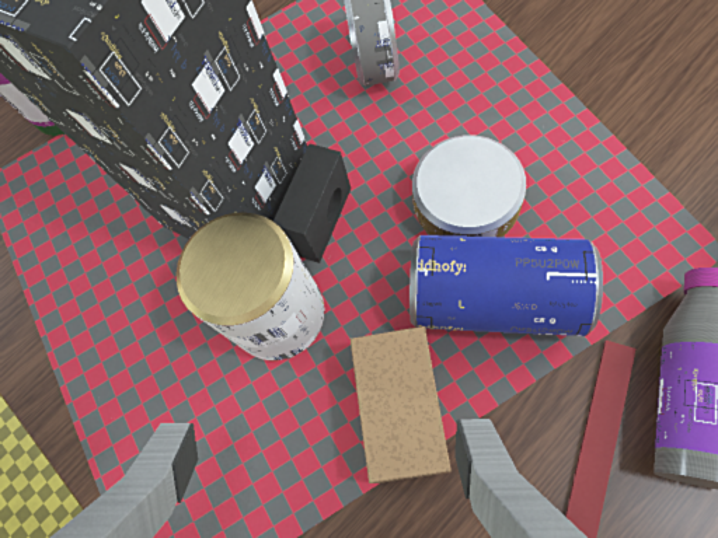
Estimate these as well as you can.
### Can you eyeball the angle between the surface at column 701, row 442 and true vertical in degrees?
68 deg

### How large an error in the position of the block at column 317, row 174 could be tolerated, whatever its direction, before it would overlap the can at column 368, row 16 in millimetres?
81 millimeters

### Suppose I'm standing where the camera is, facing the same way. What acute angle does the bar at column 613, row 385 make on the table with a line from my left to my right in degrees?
70 deg

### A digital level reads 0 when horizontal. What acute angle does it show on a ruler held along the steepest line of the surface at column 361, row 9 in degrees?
20 deg

